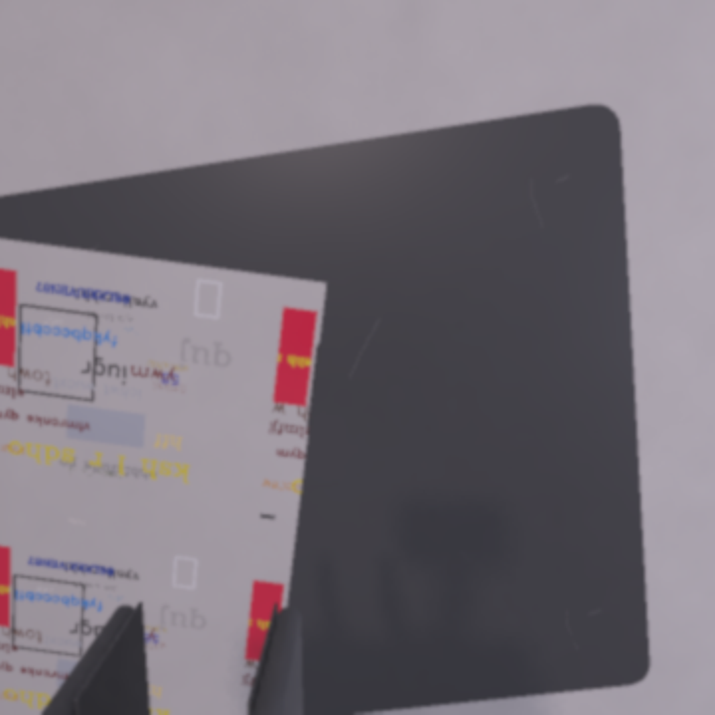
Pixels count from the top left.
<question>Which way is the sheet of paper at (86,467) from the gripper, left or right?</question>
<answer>Left, no doubt.</answer>
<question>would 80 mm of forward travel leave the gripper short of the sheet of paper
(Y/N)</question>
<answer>Y</answer>
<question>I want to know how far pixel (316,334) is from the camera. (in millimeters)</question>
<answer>I'd estimate 271 mm.</answer>
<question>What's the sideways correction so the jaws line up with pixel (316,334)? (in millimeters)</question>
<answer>Looks like 4 mm right.</answer>
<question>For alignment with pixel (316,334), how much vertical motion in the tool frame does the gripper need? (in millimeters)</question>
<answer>Move 36 mm up.</answer>
